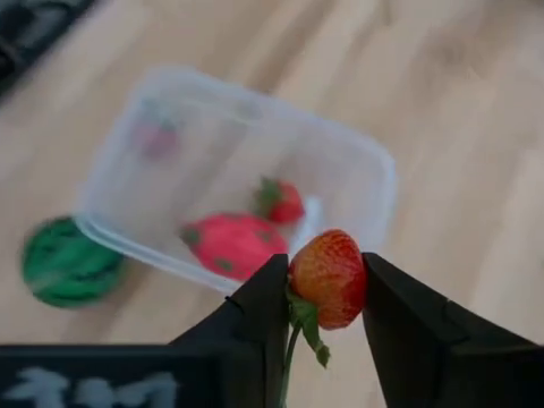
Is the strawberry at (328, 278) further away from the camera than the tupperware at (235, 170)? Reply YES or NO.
NO
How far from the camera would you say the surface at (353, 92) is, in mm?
348 mm
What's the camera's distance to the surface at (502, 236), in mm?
318 mm
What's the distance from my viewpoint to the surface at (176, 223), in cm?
29.5 cm
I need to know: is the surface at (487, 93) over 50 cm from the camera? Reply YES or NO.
NO
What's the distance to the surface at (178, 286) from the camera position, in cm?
28.1 cm
